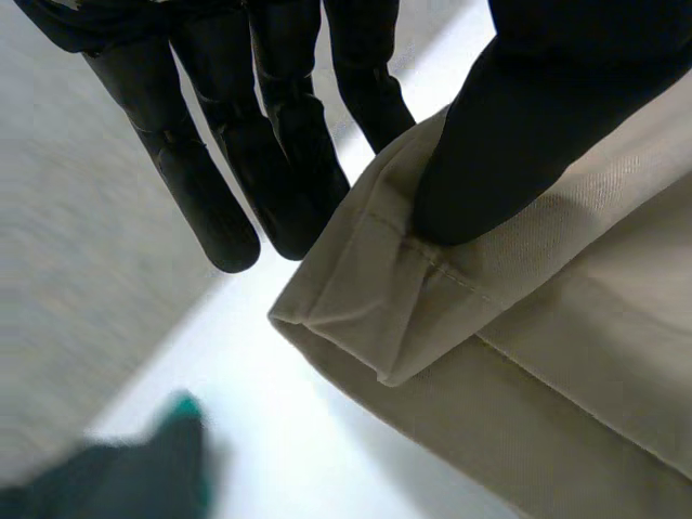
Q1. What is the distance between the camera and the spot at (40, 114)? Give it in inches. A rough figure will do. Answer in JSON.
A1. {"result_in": 20}

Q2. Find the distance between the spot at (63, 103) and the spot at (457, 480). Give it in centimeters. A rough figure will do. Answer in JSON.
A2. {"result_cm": 59}

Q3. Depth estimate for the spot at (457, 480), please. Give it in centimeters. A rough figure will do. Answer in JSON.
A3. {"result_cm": 22}

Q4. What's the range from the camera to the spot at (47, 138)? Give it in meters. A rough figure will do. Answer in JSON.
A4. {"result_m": 0.51}

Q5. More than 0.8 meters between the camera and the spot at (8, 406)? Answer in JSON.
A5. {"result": false}

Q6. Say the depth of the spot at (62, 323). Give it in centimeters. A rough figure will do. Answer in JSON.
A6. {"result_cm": 56}

